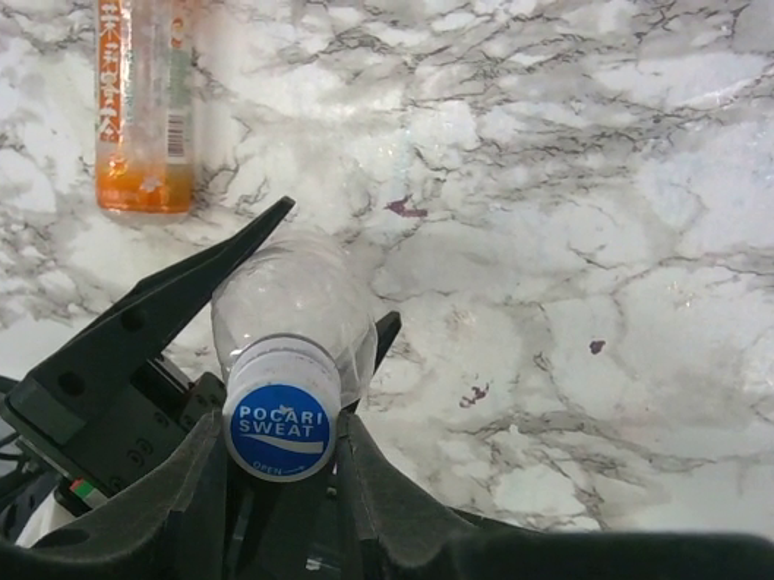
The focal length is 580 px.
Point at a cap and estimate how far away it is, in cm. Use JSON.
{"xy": [284, 384], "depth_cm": 13.3}
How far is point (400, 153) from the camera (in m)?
0.366
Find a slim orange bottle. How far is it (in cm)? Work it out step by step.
Location: (145, 47)
Opposite edges: (97, 107), (190, 107)
Apparent span = 190 - 97 = 93 px
Physical span ≈ 6.1 cm
Depth = focal length * physical span / apparent span = 580 * 6.1 / 93 = 38.0 cm
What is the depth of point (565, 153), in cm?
32.9
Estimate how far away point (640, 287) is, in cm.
33.4
